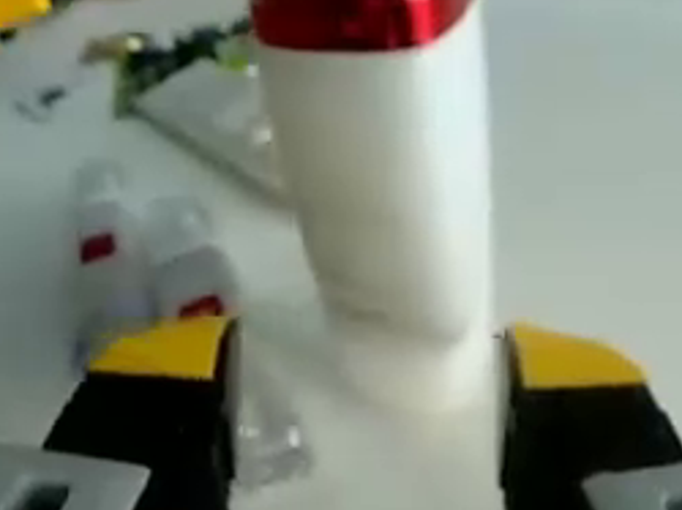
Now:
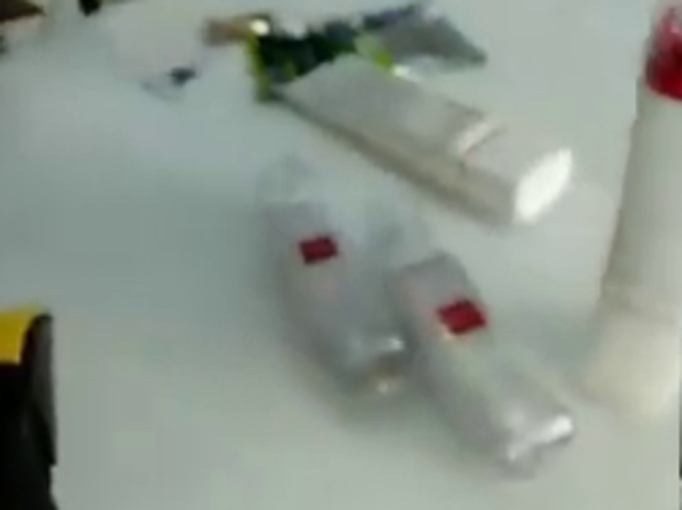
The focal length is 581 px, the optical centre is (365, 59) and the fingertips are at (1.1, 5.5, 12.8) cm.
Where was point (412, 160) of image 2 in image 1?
[234, 160]
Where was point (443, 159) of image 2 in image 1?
[250, 153]
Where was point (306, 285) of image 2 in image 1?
[79, 284]
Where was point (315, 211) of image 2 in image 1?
[106, 211]
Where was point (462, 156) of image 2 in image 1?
[262, 149]
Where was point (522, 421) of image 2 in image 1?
[256, 434]
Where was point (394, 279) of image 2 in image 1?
[155, 276]
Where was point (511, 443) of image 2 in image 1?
[242, 460]
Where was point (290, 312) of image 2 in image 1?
[74, 317]
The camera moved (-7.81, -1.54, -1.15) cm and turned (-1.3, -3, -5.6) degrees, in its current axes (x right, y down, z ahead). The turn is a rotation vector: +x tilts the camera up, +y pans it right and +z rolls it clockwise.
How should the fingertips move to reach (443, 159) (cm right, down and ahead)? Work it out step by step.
Match in image 1: (250, 153)
Lens distortion: small
Corrected for the turn = (250, 153) rotated by (1.3, 3, 5.6) degrees = (274, 129)
Disparity in x = 274 - 443 = -169 px
Pixels from centre = 274 - 365 = -91 px
Depth = (focal length * move right - pixels from centre * move ahead) / disparity = (581 * (-7.81) - (-91) * (-1.15)) / (-169) = (-4537.61 - 104.65) / (-169) = -4642.26 / (-169) = 27.5 cm
Right of the camera = (x - centre x) * depth / focal length = (443 - 365) * 27.5 / 581 = 3.7 cm
Down from the camera = (y - centre y) * depth / focal length = (159 - 59) * 27.5 / 581 = 4.7 cm
From the fingertips = (right, down, depth) - fingertips = (3.7, 4.7, 27.5) - (1.1, 5.5, 12.8) = (2.6, -0.8, 14.7) cm
Between the fingers? no
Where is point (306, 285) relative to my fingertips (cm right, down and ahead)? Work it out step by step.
Match in image 1: (79, 284)
Lens distortion: too large to triangulate
Depth ≈ 19.5 cm
Right of the camera ≈ -2.1 cm
Down from the camera ≈ 8.0 cm
From the fingertips = (right, down, depth) - fingertips = (-2.1, 8.0, 19.5) - (1.1, 5.5, 12.8) = (-3.2, 2.5, 6.7) cm
Between the fingers? no
